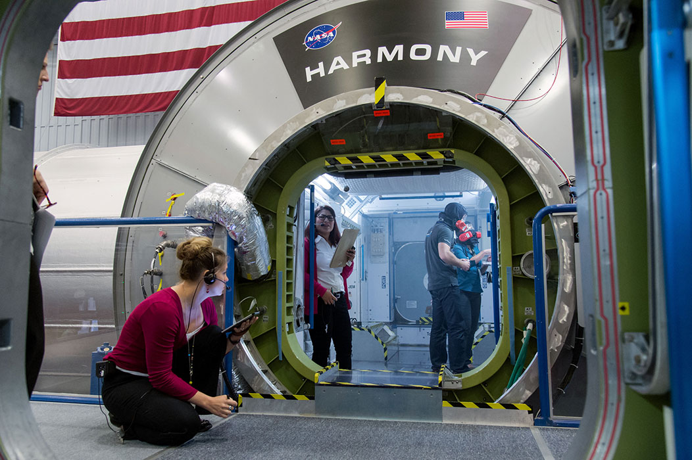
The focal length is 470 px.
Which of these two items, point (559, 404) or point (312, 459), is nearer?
point (312, 459)

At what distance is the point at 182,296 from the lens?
2.48m

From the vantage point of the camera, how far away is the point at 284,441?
2.37m

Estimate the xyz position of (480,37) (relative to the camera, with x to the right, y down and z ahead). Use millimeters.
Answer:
(907, -1297, 3176)

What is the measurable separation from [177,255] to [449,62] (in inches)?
84.5

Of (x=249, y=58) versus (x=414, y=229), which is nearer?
(x=249, y=58)

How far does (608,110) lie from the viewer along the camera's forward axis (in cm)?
113

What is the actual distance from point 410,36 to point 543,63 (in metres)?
0.90

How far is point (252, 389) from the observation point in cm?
325

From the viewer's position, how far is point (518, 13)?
3.15 metres

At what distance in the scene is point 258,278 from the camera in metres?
3.45

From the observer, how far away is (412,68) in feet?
10.5

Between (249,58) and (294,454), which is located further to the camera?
(249,58)

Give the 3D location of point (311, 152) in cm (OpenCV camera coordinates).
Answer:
(-28, -64, 384)

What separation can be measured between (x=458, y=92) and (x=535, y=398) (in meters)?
2.00

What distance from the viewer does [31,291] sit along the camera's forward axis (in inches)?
61.2

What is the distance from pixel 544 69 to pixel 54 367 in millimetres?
3845

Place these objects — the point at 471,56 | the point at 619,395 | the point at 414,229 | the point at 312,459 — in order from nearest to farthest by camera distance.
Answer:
the point at 619,395, the point at 312,459, the point at 471,56, the point at 414,229

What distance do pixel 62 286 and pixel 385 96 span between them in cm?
337

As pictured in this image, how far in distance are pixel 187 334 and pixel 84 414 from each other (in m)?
0.91

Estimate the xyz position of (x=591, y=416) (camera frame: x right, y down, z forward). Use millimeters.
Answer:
(621, 473, 1191)

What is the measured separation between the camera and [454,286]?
493 cm

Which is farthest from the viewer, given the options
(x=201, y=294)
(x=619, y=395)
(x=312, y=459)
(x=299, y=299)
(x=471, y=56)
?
(x=299, y=299)
